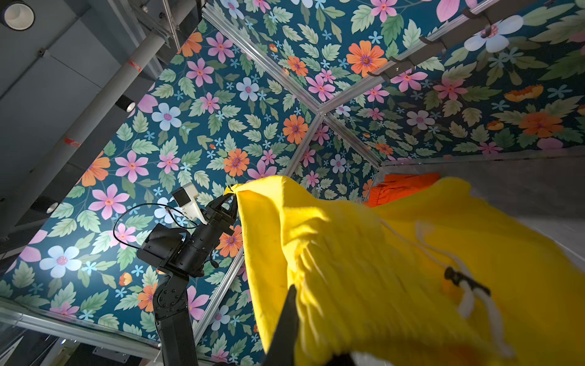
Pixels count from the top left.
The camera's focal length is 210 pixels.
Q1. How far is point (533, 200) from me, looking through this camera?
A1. 48.3 cm

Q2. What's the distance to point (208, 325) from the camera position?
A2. 77.0 cm

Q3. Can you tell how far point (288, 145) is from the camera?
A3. 89.0 cm

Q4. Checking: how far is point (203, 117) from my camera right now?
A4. 75.7 cm

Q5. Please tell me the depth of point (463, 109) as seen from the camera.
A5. 56.5 cm

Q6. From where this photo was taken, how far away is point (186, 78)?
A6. 73.0 cm

